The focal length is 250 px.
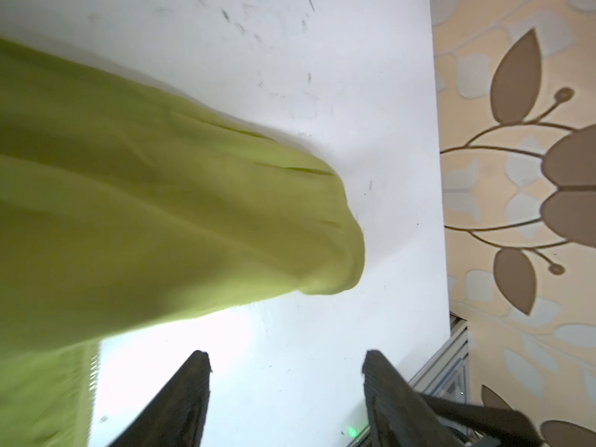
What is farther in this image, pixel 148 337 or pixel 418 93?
pixel 418 93

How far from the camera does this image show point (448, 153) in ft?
1.52

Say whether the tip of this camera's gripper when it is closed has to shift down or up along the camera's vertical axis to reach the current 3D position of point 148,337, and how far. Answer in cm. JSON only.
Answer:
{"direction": "down", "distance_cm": 3.4}

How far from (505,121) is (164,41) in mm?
466

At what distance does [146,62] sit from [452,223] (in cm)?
52.8

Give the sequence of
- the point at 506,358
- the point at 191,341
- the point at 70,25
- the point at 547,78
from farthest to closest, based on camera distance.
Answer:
the point at 506,358 > the point at 547,78 > the point at 191,341 > the point at 70,25

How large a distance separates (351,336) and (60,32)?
0.38 metres

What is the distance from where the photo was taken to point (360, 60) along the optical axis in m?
0.30

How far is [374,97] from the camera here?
1.039 feet

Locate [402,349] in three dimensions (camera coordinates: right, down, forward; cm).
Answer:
(16.5, 18.7, 40.1)

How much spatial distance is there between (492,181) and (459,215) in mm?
76

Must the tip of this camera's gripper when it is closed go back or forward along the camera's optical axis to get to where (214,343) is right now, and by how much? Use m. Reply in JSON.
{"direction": "forward", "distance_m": 0.132}

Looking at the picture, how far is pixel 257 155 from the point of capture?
0.22 m

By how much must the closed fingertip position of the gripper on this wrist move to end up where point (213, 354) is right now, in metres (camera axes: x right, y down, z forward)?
(-0.074, 0.061, 0.132)

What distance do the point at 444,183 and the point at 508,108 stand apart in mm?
139

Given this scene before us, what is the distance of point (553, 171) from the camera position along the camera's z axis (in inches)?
14.44

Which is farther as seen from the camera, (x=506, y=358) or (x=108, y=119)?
(x=506, y=358)

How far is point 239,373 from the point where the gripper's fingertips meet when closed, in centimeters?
18.1

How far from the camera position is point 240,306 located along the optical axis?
0.23 meters

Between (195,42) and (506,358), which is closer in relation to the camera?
(195,42)

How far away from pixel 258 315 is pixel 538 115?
1.491 feet

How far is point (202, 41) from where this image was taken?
0.20 m

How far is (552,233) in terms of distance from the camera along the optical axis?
38.5 cm

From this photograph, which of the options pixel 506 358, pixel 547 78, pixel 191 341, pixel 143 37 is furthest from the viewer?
pixel 506 358

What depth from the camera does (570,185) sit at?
358 mm

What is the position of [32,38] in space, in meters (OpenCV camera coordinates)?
(-0.161, -0.105, 0.144)

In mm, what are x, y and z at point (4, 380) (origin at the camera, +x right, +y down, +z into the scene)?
(-179, 89, 144)
